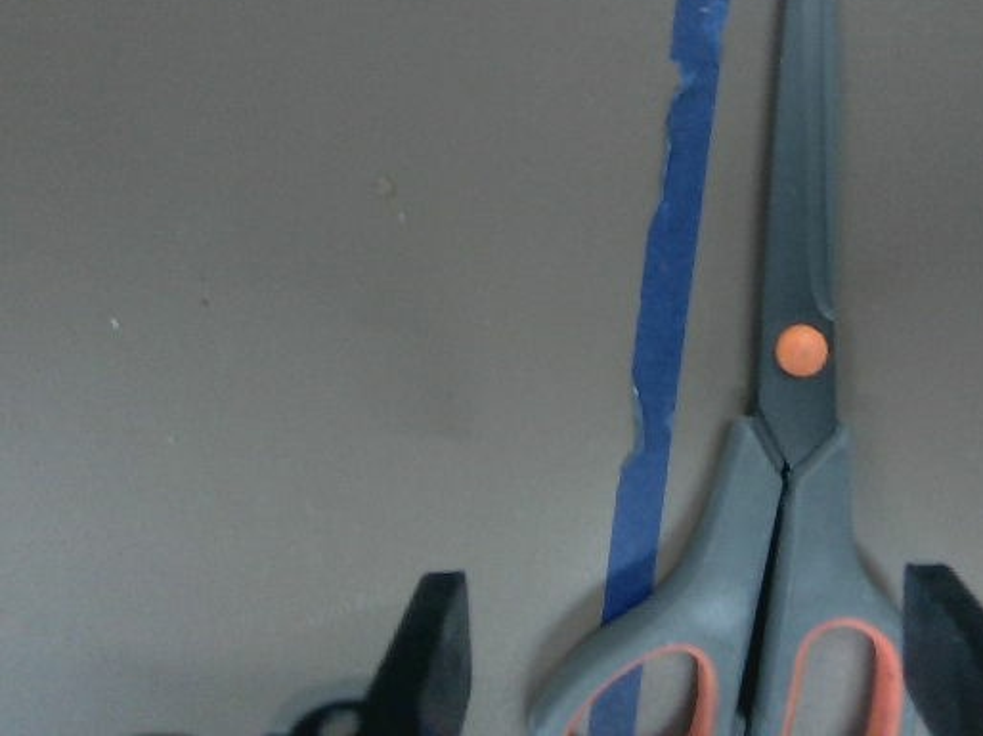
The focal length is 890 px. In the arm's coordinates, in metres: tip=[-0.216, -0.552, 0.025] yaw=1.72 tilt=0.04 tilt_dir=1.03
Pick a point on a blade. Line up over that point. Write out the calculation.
Blade: pixel (796, 410)
Going straight down, the gripper lands at: (670, 539)
Error right in the picture ≈ 0.026 m
Error up in the picture ≈ 0.029 m
Picture right, in the arm's axes = (cos(yaw), sin(yaw)) = (cos(1.72), sin(1.72)) = (-0.149, 0.989)
Picture up, in the arm's axes = (-sin(yaw), cos(yaw)) = (-0.989, -0.149)
Move = error right × picture right + error up × picture up = 0.026 × (-0.149, 0.989) + 0.029 × (-0.989, -0.149) = (-0.033, 0.021) m
New position = tip + move = (-0.216, -0.552) + (-0.033, 0.021) = (-0.249, -0.531) m
Distance to move = √((-0.033)² + 0.021²) = 0.039 m
Lined up to begin with (within 0.02 m)? 0.039 ≥ 0.02, so no
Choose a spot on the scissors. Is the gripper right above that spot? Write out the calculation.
Scissors: pixel (771, 572)
Going straight down, the gripper lands at: (670, 539)
Error right in the picture ≈ 0.021 m
Error up in the picture ≈ -0.007 m
Picture right, in the arm's axes = (cos(yaw), sin(yaw)) = (cos(1.72), sin(1.72)) = (-0.149, 0.989)
Picture up, in the arm's axes = (-sin(yaw), cos(yaw)) = (-0.989, -0.149)
Move = error right × picture right + error up × picture up = 0.021 × (-0.149, 0.989) + (-0.007) × (-0.989, -0.149) = (0.004, 0.022) m
New position = tip + move = (-0.216, -0.552) + (0.004, 0.022) = (-0.212, -0.530) m
Distance to move = √(0.004² + 0.022²) = 0.022 m
Lined up (within 0.02 m)? 0.022 ≥ 0.02, so no
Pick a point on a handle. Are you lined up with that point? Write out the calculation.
Handle: pixel (699, 616)
Going straight down, the gripper lands at: (670, 539)
Error right in the picture ≈ 0.006 m
Error up in the picture ≈ -0.016 m
Picture right, in the arm's axes = (cos(yaw), sin(yaw)) = (cos(1.72), sin(1.72)) = (-0.149, 0.989)
Picture up, in the arm's axes = (-sin(yaw), cos(yaw)) = (-0.989, -0.149)
Move = error right × picture right + error up × picture up = 0.006 × (-0.149, 0.989) + (-0.016) × (-0.989, -0.149) = (0.015, 0.008) m
New position = tip + move = (-0.216, -0.552) + (0.015, 0.008) = (-0.201, -0.544) m
Distance to move = √(0.015² + 0.008²) = 0.017 m
Lined up (within 0.02 m)? 0.017 < 0.02, so yes
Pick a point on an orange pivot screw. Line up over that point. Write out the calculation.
Orange pivot screw: pixel (800, 348)
Going straight down, the gripper lands at: (670, 539)
Error right in the picture ≈ 0.025 m
Error up in the picture ≈ 0.042 m
Picture right, in the arm's axes = (cos(yaw), sin(yaw)) = (cos(1.72), sin(1.72)) = (-0.149, 0.989)
Picture up, in the arm's axes = (-sin(yaw), cos(yaw)) = (-0.989, -0.149)
Move = error right × picture right + error up × picture up = 0.025 × (-0.149, 0.989) + 0.042 × (-0.989, -0.149) = (-0.045, 0.018) m
New position = tip + move = (-0.216, -0.552) + (-0.045, 0.018) = (-0.261, -0.534) m
Distance to move = √((-0.045)² + 0.018²) = 0.048 m
Lined up to begin with (within 0.02 m)? 0.048 ≥ 0.02, so no
